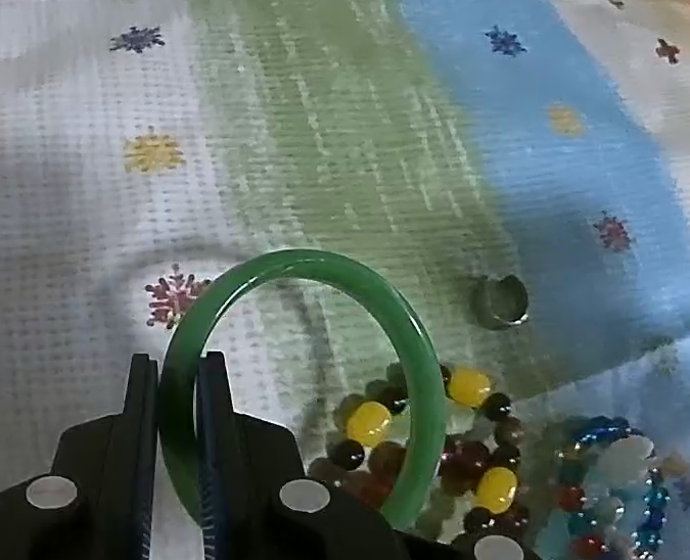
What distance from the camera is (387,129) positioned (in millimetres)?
256

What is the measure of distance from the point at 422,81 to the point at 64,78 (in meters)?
0.157

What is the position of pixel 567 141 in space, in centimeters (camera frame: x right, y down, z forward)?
(11.1, -6.3, 28.7)

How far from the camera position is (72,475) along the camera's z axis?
8.2 centimetres

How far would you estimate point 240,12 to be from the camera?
10.43 inches

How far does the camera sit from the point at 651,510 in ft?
0.700

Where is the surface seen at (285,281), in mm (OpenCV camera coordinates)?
(-20, 0, 210)

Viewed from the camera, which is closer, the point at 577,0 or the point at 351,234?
the point at 351,234

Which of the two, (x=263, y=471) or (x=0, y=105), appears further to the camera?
(x=0, y=105)

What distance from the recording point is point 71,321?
7.02 inches

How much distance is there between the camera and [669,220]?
286 millimetres

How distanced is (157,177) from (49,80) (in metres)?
0.064

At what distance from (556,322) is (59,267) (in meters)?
0.183

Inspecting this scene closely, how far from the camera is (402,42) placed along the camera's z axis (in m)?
0.286

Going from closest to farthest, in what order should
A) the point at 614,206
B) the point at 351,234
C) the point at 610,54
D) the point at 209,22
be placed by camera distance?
1. the point at 351,234
2. the point at 209,22
3. the point at 614,206
4. the point at 610,54

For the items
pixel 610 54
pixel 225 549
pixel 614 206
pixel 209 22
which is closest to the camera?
pixel 225 549

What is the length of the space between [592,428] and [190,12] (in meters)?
0.241

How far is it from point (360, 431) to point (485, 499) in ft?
0.149

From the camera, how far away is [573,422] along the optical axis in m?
0.220

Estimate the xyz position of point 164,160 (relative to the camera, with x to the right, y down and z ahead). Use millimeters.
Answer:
(-64, -43, 216)

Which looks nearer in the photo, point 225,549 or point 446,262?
point 225,549

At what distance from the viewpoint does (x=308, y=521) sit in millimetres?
78

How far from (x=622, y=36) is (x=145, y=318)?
1.129 feet
